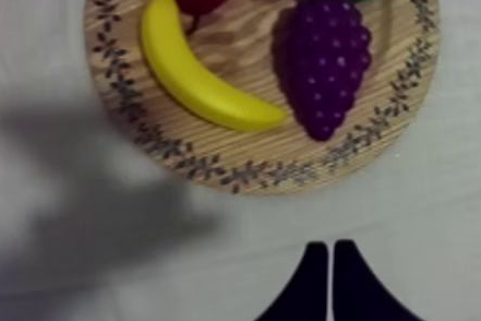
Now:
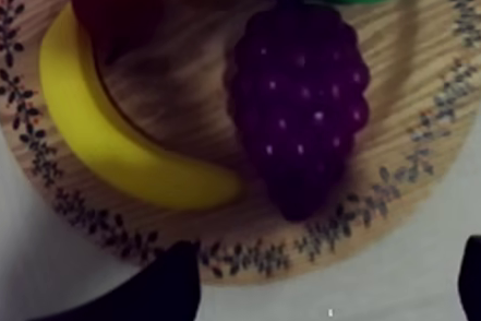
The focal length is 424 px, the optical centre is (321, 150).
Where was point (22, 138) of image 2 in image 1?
[113, 85]
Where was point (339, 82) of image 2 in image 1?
[355, 39]
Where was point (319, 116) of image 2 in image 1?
[341, 60]
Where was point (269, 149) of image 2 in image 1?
[311, 80]
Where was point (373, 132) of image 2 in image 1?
[368, 84]
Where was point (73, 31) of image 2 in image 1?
[174, 4]
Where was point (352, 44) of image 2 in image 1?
[360, 21]
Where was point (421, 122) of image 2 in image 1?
[398, 78]
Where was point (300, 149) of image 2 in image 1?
[331, 80]
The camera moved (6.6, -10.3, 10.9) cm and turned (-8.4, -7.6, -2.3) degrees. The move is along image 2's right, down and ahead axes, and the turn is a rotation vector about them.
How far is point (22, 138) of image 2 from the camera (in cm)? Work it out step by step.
Match in image 1: (113, 85)
Lens distortion: too large to triangulate
Depth by eye ≈ 22.7 cm
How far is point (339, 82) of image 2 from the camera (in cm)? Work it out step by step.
Match in image 1: (355, 39)
Lens distortion: small
Without the rotation = (355, 39) rotated by (8.4, 7.6, 2.3) degrees = (422, -31)
Shift in y = -31 - 82 = -113 px
Pixels from centre = -31 - 150 = -181 px
Depth = (focal length × move down - pixels from centre × move ahead) / shift = (424 × (-10.3) - (-181) × 10.9) / (-113) = (-4367.2 - (-1972.9)) / (-113) = -2394.3 / (-113) = 21.2 cm
